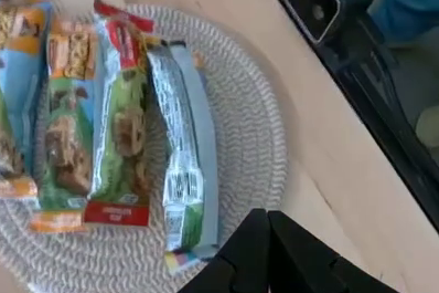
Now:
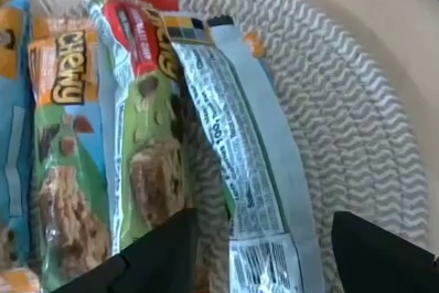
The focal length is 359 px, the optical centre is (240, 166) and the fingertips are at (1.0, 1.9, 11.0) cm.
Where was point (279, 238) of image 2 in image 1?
[194, 170]
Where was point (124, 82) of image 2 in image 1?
[112, 70]
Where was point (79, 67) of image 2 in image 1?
[84, 57]
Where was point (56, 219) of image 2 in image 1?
[58, 148]
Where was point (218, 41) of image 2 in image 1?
[175, 55]
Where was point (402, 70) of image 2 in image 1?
[286, 92]
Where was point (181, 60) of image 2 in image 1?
[151, 63]
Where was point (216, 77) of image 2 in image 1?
[171, 77]
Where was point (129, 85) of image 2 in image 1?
[117, 73]
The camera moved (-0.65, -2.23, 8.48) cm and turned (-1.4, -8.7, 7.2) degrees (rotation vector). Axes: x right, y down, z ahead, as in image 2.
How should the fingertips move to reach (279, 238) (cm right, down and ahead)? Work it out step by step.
Same point in image 1: (194, 170)
Lens distortion: small
Corrected for the turn = (194, 170) rotated by (1.4, 8.7, -7.2) degrees = (249, 164)
Parallax in y = 164 - 238 = -74 px
Pixels from centre = 164 - 166 = -2 px
Depth = (focal length * move down - pixels from centre * move ahead) / parallax = (359 * (-2.23) - (-2) * 8.48) / (-74) = (-800.57 - (-16.96)) / (-74) = -783.61 / (-74) = 10.6 cm
Right of the camera = (x - centre x) * depth / focal length = (279 - 240) * 10.6 / 359 = 1.2 cm
Down from the camera = (y - centre y) * depth / focal length = (238 - 166) * 10.6 / 359 = 2.1 cm
From the fingertips = (right, down, depth) - fingertips = (1.2, 2.1, 10.6) - (1.0, 1.9, 11.0) = (0.2, 0.2, -0.4) cm
Between the fingers? yes
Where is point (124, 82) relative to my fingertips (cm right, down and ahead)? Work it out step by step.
Same point in image 1: (112, 70)
Lens distortion: small
Corrected for the turn = (112, 70) rotated by (1.4, 8.7, -7.2) degrees = (159, 78)
Parallax in x = 159 - 124 = 35 px
Pixels from centre = 159 - 240 = -81 px
Depth = (focal length * move right - pixels from centre * move ahead) / parallax = (359 * (-0.65) - (-81) * 8.48) / 35 = (-233.35 - (-686.88)) / 35 = 453.53 / 35 = 13.0 cm
Right of the camera = (x - centre x) * depth / focal length = (124 - 240) * 13.0 / 359 = -4.2 cm
Down from the camera = (y - centre y) * depth / focal length = (82 - 166) * 13.0 / 359 = -3.0 cm
From the fingertips = (right, down, depth) - fingertips = (-4.2, -3.0, 13.0) - (1.0, 1.9, 11.0) = (-5.2, -4.9, 2.0) cm
Between the fingers? no
